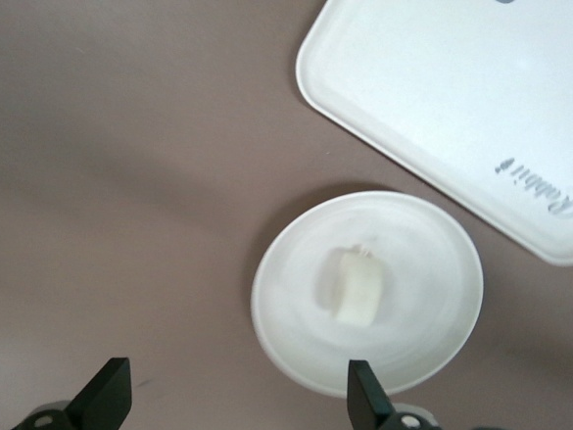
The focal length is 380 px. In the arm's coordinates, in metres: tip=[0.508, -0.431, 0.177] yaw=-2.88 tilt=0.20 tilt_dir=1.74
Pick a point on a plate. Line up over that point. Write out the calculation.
Plate: pixel (416, 324)
Going straight down, the gripper lands at: (255, 248)
Error right in the image ≈ 0.152 m
Error up in the image ≈ -0.077 m
Image right, in the arm's axes = (cos(yaw), sin(yaw)) = (cos(-2.88), sin(-2.88)) = (-0.966, -0.259)
Image up, in the arm's axes = (-sin(yaw), cos(yaw)) = (0.259, -0.966)
Move = error right × image right + error up × image up = 0.152 × (-0.966, -0.259) + (-0.077) × (0.259, -0.966) = (-0.167, 0.035) m
Goal = tip + move = (0.508, -0.431) + (-0.167, 0.035) = (0.341, -0.396) m
Distance to move = √((-0.167)² + 0.035²) = 0.171 m
Lined up before moving (within 0.02 m)? 0.171 ≥ 0.02, so no
